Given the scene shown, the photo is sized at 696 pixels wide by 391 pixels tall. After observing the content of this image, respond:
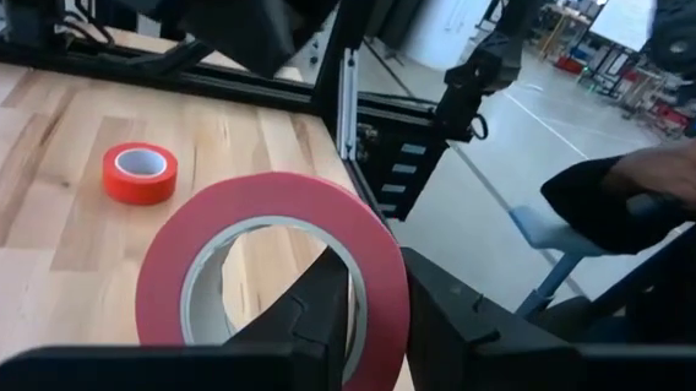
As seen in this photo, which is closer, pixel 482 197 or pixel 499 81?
pixel 499 81

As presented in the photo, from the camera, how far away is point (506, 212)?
7.527 feet

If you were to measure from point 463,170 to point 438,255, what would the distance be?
3.111ft

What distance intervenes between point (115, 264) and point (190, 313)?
230mm

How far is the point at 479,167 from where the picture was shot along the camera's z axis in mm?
2669

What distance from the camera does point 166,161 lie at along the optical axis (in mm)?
354

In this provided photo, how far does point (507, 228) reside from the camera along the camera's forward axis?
7.095 feet

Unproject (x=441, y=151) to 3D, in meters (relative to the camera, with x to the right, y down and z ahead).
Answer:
(0.160, -0.076, 0.687)

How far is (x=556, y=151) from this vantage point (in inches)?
135.79

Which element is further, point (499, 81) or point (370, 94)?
point (370, 94)

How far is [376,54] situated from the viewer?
3702 mm

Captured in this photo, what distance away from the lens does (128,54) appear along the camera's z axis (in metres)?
0.504

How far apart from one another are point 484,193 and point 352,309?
2445 millimetres

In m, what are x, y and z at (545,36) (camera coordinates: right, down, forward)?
(2.433, -1.963, 4.919)

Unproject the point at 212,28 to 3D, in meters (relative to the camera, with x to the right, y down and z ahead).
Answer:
(-0.050, -0.062, 0.145)

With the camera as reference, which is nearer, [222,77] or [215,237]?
[215,237]

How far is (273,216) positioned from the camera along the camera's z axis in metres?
0.092

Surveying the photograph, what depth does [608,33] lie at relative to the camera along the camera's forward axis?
4541mm

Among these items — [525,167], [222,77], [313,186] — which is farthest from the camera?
[525,167]

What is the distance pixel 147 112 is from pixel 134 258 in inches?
8.88

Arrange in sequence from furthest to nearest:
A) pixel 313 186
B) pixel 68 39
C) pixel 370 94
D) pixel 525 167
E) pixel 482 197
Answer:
1. pixel 525 167
2. pixel 482 197
3. pixel 370 94
4. pixel 68 39
5. pixel 313 186

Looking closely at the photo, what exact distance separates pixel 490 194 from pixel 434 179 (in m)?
0.372

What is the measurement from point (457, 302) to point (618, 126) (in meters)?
5.740
